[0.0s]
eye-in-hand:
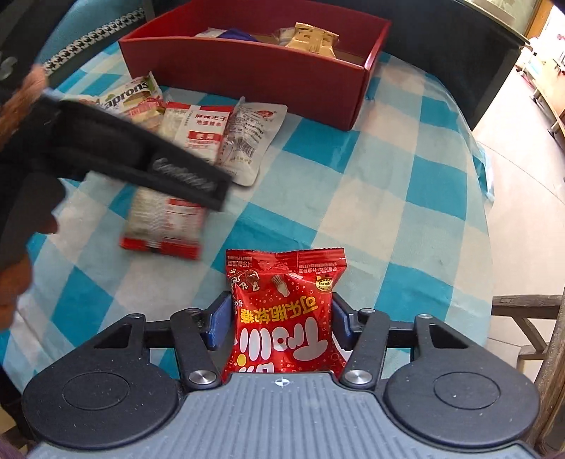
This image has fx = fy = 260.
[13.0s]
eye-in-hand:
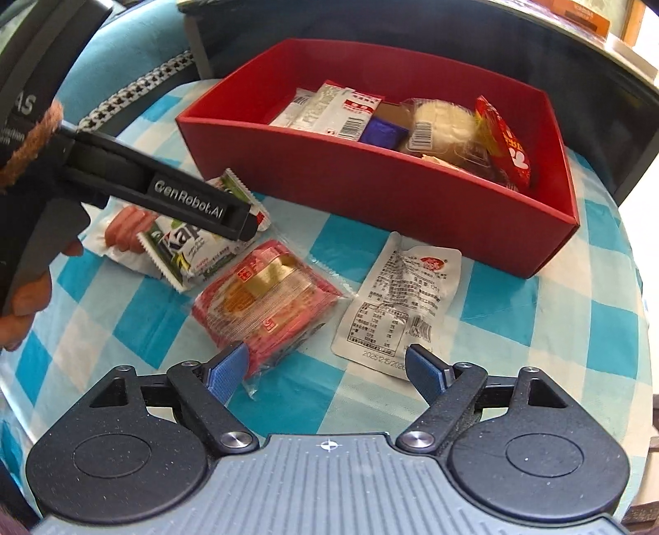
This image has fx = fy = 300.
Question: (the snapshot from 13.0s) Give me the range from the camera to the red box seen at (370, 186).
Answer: 183 mm

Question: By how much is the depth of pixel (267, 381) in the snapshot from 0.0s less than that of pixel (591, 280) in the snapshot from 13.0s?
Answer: 124 mm

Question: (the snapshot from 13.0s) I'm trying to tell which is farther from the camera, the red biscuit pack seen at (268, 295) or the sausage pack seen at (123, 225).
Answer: the sausage pack

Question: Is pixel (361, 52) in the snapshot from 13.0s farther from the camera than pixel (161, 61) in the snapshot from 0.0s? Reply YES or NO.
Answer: YES

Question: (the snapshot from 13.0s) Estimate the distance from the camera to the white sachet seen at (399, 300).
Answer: 175 mm

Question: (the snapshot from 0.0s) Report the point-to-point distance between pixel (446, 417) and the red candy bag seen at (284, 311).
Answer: 98 mm

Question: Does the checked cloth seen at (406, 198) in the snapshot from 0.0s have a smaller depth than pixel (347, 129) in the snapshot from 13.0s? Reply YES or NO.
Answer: YES

